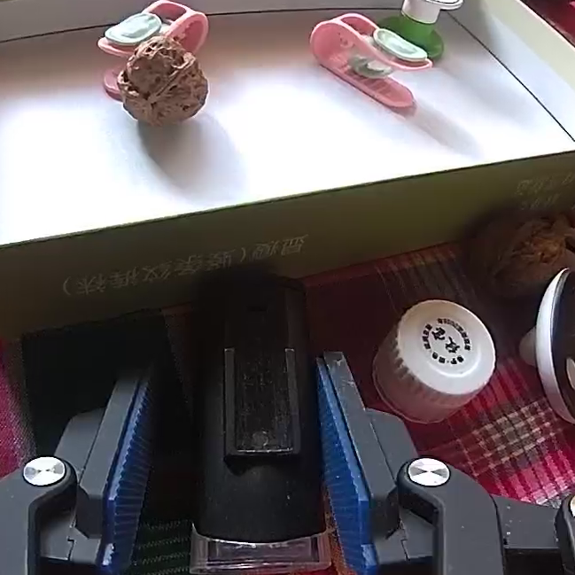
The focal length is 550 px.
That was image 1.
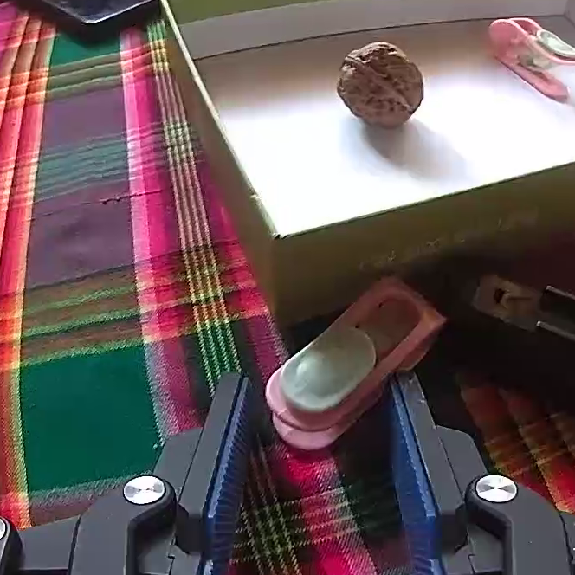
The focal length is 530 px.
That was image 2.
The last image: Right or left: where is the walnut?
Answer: right
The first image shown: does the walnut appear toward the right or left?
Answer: left
